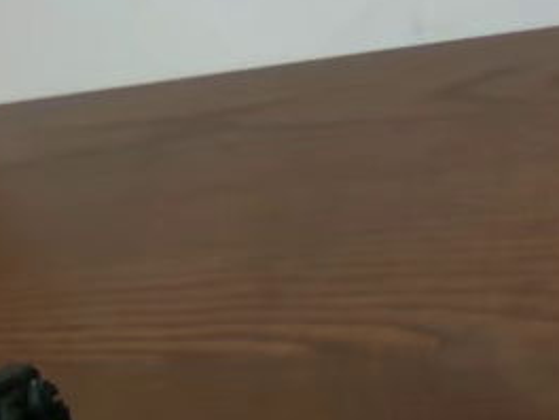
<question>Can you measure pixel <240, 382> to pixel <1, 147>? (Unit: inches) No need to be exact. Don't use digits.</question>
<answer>Sixteen inches</answer>
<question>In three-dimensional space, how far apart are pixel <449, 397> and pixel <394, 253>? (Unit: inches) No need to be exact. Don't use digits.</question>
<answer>Four inches</answer>
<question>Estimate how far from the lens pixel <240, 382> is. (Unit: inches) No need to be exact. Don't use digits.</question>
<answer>Thirteen inches</answer>
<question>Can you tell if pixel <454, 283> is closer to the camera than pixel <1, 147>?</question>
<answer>Yes</answer>
